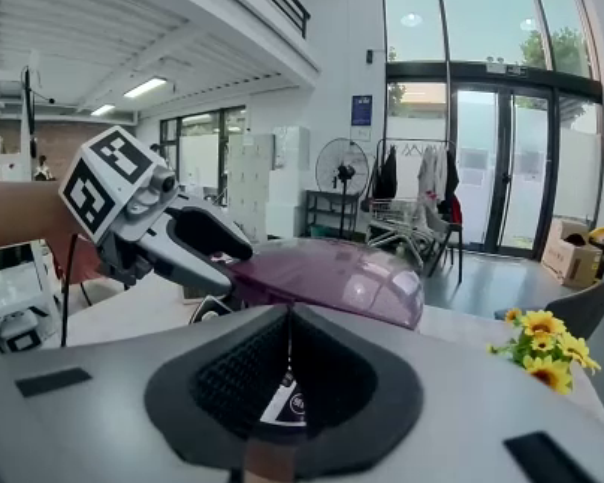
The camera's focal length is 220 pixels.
From the viewpoint of this photo, the spot at pixel (233, 275) is 0.22m away.
In this image, the depth of the spot at pixel (417, 0) is roughly 2.04m.
The spot at pixel (190, 263) lies at a distance from the spot at pixel (395, 163) of about 3.05m.
The z-distance from the camera to the spot at pixel (190, 263) is 0.20m.
Between the spot at pixel (233, 275) and the spot at pixel (389, 124), the distance is 3.47m.
The picture puts the spot at pixel (133, 262) at a depth of 0.21m.
The actual distance between the spot at pixel (417, 0) and the spot at pixel (133, 262) is close to 4.53m.
Of the spot at pixel (389, 124) and the spot at pixel (183, 157), the lower depth value goes to the spot at pixel (389, 124).
